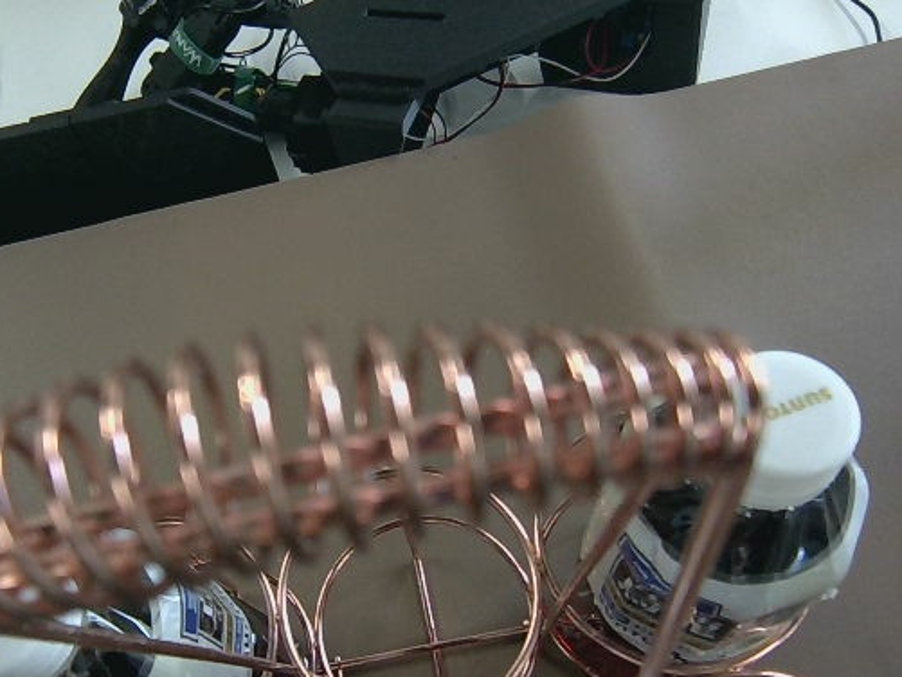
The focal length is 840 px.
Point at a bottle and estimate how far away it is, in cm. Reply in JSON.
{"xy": [785, 557], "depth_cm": 19.5}
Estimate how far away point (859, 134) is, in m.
0.46
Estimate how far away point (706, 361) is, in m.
0.09
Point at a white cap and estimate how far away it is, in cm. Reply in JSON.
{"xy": [811, 434], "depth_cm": 17.2}
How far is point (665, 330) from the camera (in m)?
0.43
